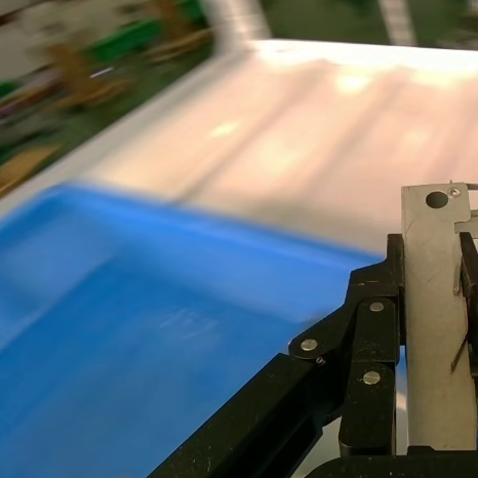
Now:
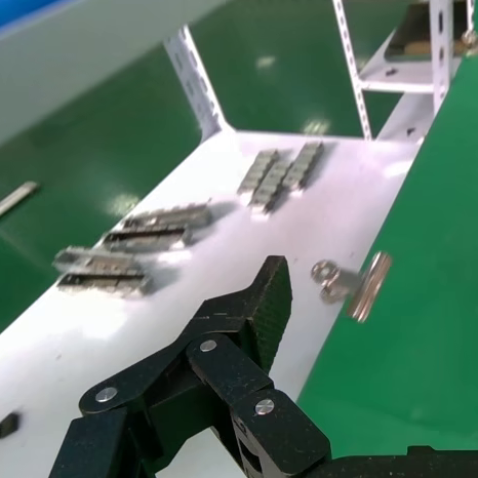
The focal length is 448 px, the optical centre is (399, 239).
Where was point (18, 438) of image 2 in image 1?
out of view
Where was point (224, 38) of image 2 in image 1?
hidden
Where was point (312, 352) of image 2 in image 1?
out of view
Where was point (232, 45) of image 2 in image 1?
hidden
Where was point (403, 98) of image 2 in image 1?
hidden
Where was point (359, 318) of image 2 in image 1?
out of view
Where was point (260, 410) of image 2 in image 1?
on the gripper
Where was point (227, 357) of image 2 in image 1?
on the gripper
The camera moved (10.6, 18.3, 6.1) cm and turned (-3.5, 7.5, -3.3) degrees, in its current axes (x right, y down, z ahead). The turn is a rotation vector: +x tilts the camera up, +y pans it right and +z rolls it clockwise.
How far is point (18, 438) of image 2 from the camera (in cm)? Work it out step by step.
In image 1: out of view, so can't triangulate
Estimated depth ≈ 46.1 cm
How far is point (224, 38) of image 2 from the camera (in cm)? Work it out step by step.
In image 1: hidden, so can't triangulate
Estimated depth ≈ 313.4 cm
